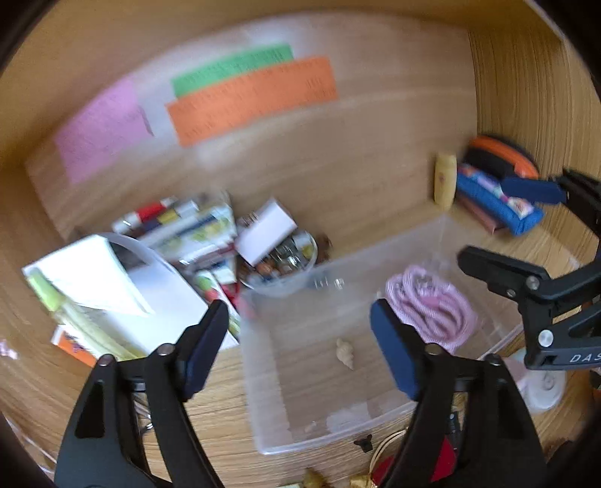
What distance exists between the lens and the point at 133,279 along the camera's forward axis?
0.156 m

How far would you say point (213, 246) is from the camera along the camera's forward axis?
0.634 feet

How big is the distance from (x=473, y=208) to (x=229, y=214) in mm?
398

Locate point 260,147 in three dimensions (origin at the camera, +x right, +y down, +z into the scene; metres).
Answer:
(-0.050, -0.117, 0.265)

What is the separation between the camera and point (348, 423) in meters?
0.165

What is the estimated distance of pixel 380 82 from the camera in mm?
257

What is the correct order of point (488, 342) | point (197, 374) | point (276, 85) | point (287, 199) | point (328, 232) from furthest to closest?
point (328, 232) → point (287, 199) → point (276, 85) → point (488, 342) → point (197, 374)

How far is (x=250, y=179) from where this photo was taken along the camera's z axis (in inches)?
11.13

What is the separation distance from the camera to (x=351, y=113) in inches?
10.82

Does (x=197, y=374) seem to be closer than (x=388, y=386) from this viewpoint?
Yes

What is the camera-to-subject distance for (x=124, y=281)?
10.8 cm

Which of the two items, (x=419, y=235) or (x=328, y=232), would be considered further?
(x=328, y=232)

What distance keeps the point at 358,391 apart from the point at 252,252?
0.186 meters

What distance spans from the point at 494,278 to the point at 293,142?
0.858ft

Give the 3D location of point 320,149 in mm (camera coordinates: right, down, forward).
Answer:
(26, -125, 291)

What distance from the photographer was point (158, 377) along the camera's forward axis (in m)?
0.055

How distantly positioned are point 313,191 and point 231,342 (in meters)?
0.227
